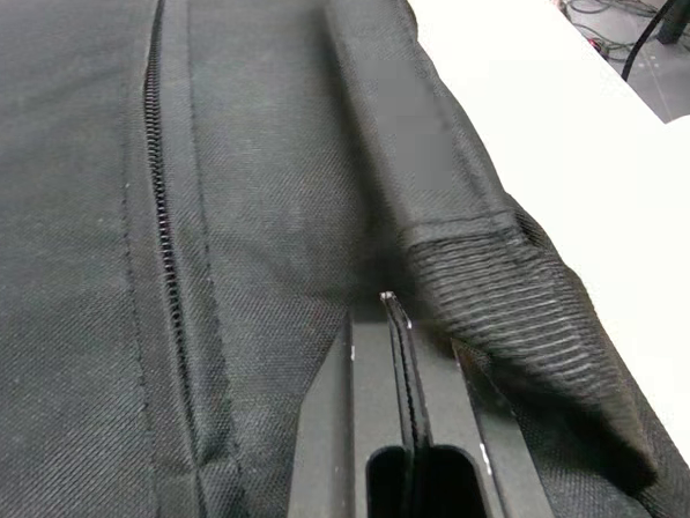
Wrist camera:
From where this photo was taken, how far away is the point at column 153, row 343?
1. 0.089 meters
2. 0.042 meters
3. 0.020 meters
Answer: 1
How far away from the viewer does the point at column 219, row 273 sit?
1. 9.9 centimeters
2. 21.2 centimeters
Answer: 1
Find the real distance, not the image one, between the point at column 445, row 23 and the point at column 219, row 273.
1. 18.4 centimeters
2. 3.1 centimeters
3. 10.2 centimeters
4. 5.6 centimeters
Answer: 1
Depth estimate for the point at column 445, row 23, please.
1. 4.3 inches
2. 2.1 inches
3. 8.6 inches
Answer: 3
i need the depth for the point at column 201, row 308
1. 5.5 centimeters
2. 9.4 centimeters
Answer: 2
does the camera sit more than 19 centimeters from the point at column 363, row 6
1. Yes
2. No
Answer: 2
